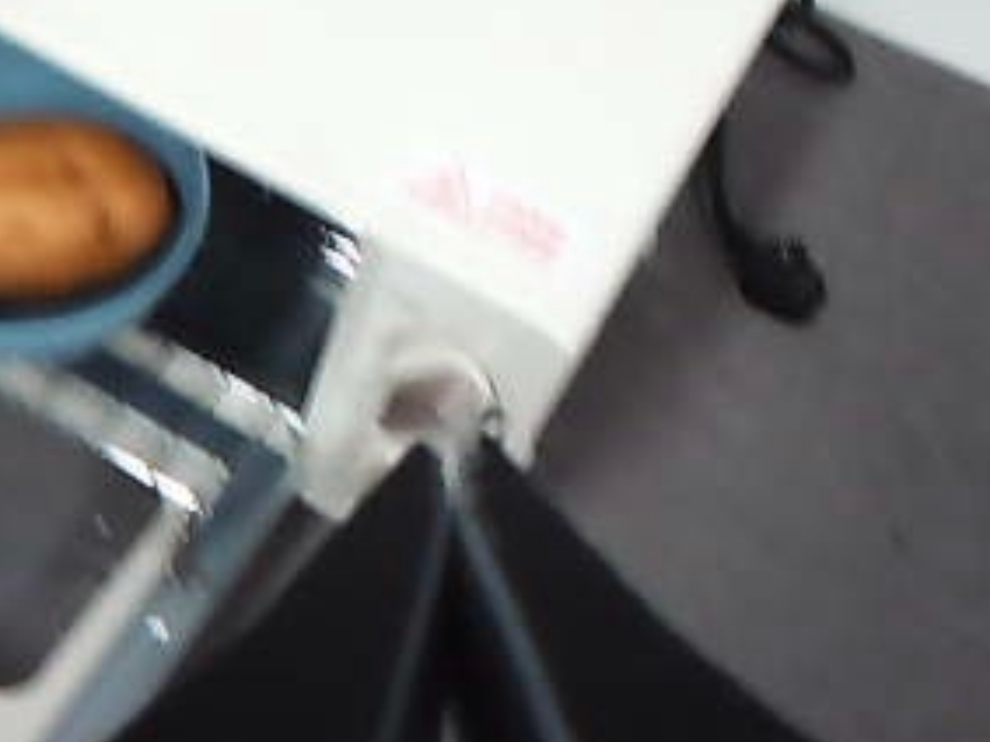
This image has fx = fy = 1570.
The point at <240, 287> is 6.3 centimetres above the work surface.
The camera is 56.8 centimetres above the work surface.
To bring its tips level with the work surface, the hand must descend 44.8 centimetres.
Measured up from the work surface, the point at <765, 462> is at 0.0 centimetres.
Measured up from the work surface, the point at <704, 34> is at 20.4 centimetres.
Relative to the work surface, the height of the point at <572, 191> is 20.5 centimetres.
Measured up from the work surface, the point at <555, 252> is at 20.6 centimetres.
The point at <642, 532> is 0.0 centimetres above the work surface.
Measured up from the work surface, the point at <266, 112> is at 20.3 centimetres.
